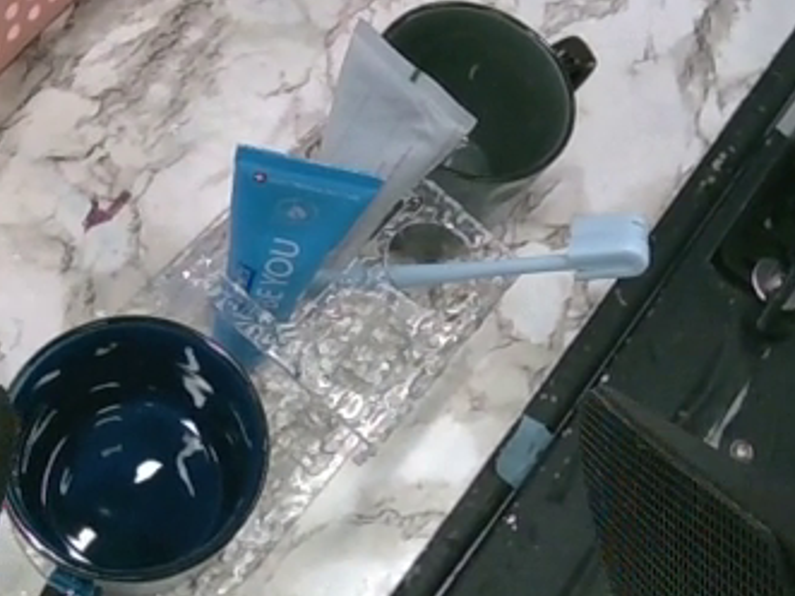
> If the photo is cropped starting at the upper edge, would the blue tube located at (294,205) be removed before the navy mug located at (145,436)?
yes
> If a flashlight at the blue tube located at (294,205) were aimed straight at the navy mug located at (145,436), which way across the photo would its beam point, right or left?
left
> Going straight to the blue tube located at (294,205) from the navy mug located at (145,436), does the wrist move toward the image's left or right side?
right
